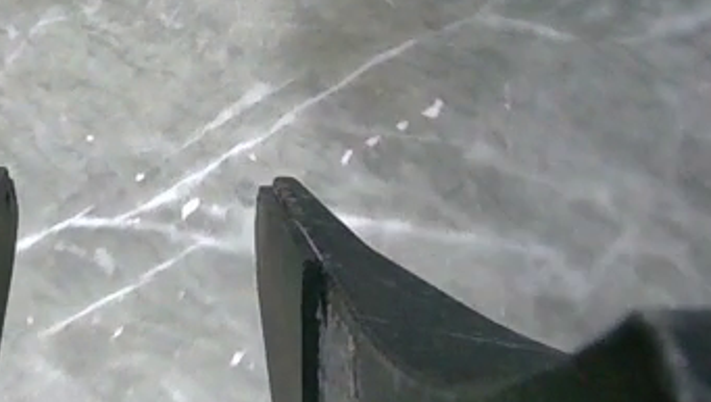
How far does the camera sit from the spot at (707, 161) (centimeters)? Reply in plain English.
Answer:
The distance between the lens and the spot at (707, 161) is 28.6 centimeters.
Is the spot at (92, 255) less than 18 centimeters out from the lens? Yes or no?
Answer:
no
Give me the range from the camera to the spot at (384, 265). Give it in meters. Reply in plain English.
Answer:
The spot at (384, 265) appears at a camera distance of 0.106 meters.
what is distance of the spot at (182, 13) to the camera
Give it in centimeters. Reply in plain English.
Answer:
In this image, the depth of the spot at (182, 13) is roughly 30.4 centimeters.
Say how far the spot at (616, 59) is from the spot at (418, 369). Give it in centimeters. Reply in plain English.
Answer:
Going straight from the spot at (616, 59) to the spot at (418, 369) covers 24.0 centimeters.
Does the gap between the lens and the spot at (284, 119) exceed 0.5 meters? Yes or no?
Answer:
no
